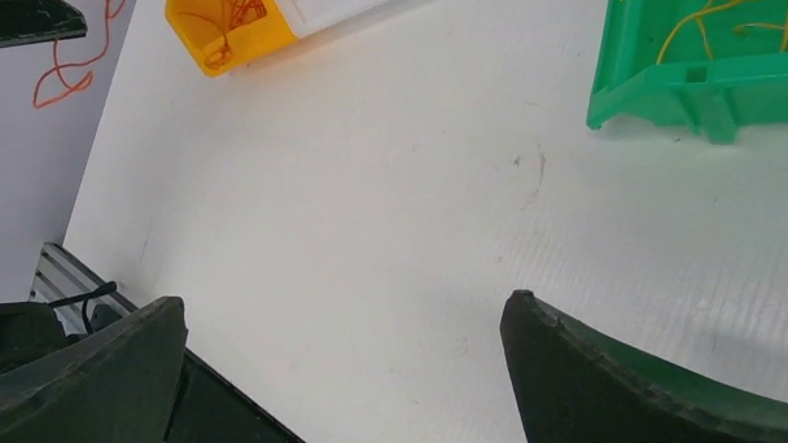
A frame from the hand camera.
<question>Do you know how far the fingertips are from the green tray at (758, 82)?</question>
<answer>17.3 centimeters</answer>
